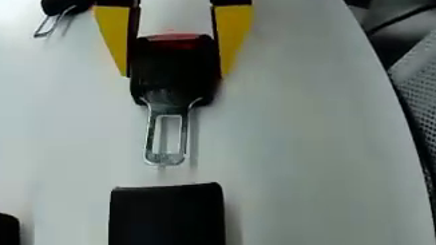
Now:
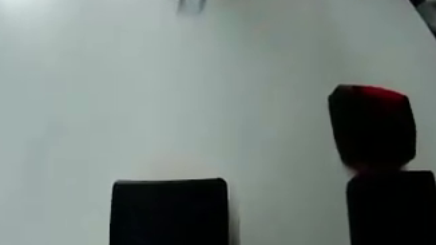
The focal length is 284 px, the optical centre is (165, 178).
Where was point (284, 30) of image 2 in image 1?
hidden
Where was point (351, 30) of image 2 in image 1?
hidden
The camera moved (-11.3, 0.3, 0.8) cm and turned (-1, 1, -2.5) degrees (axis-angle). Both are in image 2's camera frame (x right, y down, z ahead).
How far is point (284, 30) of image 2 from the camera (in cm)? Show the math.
Same point in image 1: hidden, so can't triangulate
Depth ≈ 17.9 cm
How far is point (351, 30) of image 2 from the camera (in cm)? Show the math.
Same point in image 1: hidden, so can't triangulate
Depth ≈ 17.4 cm
